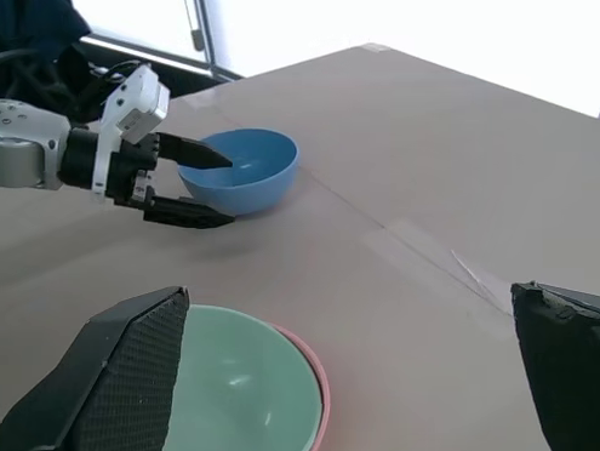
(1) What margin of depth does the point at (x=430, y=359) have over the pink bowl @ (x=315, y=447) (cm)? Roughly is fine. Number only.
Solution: 9
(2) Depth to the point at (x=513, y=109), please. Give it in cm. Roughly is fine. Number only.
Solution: 68
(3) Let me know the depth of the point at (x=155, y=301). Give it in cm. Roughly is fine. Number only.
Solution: 9
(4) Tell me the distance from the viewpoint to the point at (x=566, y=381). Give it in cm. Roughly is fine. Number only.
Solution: 8
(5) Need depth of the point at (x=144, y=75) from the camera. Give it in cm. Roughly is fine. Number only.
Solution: 39
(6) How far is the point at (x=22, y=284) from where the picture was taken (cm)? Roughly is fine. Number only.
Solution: 44
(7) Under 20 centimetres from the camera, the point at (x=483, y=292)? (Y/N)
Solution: N
